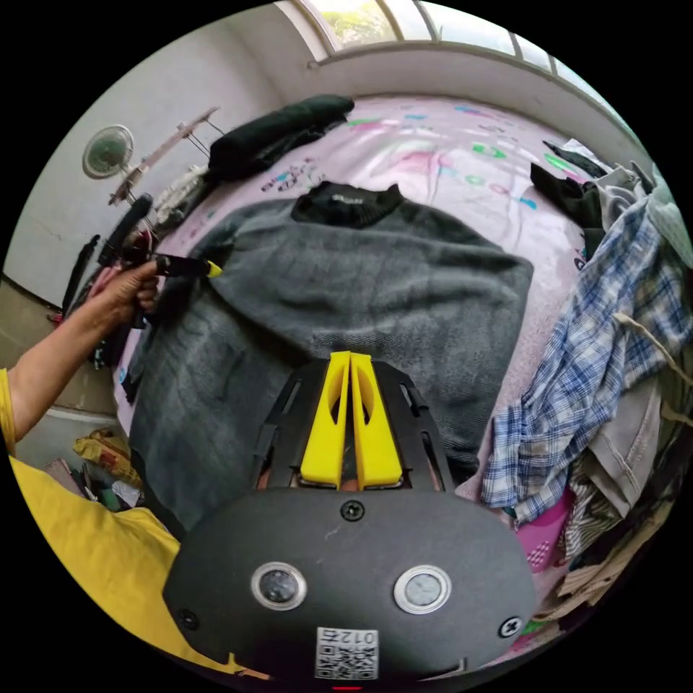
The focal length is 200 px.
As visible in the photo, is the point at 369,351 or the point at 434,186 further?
the point at 434,186

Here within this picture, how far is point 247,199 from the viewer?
17.65 inches

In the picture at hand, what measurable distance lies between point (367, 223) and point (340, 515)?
328 millimetres

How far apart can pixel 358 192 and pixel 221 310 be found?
0.320 meters

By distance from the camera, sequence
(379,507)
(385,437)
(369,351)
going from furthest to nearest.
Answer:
(369,351) > (385,437) > (379,507)

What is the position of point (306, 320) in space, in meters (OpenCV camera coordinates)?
(-0.049, -0.038, 0.236)

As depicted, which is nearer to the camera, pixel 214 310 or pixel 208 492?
pixel 208 492

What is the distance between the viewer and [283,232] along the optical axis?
0.942 feet

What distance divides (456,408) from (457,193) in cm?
36.5

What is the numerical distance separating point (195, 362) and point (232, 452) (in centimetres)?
16.4

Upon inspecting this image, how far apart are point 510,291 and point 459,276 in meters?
0.061

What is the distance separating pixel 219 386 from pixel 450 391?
11.62 inches

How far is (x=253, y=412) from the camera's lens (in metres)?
0.234

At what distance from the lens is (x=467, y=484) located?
0.165m

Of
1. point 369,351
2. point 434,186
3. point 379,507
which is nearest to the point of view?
point 379,507

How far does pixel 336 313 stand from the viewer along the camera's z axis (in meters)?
0.230

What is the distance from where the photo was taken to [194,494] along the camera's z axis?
8.72 inches

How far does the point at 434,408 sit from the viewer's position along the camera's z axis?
16.6 centimetres

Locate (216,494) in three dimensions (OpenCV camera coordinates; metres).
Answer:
(-0.190, 0.206, 0.212)

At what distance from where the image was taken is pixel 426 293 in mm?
206

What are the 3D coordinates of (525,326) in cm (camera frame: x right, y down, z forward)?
(21.4, -3.1, 18.6)

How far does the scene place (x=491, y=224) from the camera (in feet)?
0.762

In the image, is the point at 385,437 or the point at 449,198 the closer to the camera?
the point at 385,437
